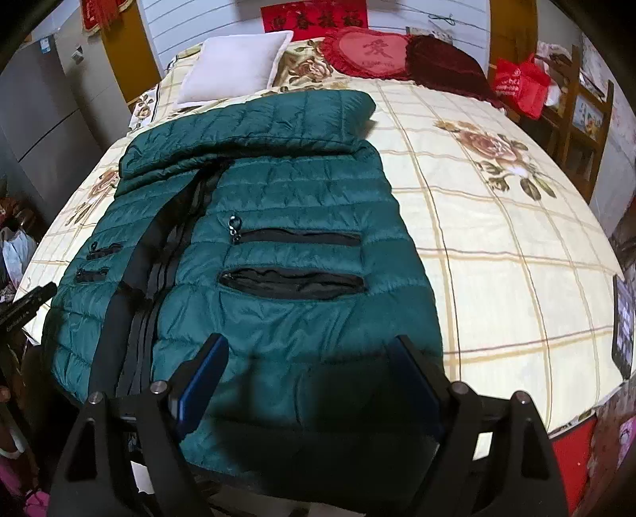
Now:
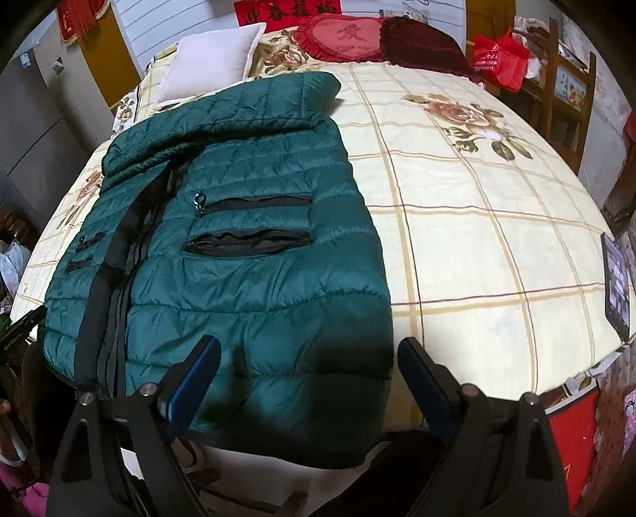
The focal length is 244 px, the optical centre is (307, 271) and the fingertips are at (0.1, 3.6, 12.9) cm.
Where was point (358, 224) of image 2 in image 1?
[414, 275]
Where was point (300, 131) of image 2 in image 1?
[339, 155]
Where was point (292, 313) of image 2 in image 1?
[350, 369]
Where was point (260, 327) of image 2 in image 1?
[315, 380]
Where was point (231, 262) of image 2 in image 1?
[279, 305]
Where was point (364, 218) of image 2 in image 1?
[419, 269]
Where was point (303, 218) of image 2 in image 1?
[355, 262]
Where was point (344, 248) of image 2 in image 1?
[404, 304]
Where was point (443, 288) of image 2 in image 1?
[480, 338]
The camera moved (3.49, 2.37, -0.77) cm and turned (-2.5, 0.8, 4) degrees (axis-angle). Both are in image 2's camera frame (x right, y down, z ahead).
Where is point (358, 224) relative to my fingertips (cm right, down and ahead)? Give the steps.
Match in image 1: (414, 275)
Lens distortion: too large to triangulate
Estimated depth: about 16.2 cm
Right of the camera: about 3.5 cm
Down from the camera: about -3.3 cm
Offset = (right, down, depth) - fingertips = (3.5, -3.3, 16.2) - (0.1, 3.6, 12.9) = (3.4, -6.9, 3.3) cm
If I closed now, would that point be between the fingertips? no
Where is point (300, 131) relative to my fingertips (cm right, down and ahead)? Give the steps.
Match in image 1: (339, 155)
Lens distortion: too large to triangulate
Estimated depth: about 27.8 cm
Right of the camera: about -0.9 cm
Down from the camera: about -18.1 cm
Offset = (right, down, depth) - fingertips = (-0.9, -18.1, 27.8) - (0.1, 3.6, 12.9) = (-1.0, -21.7, 14.9) cm
If I closed now, would that point be between the fingertips? no
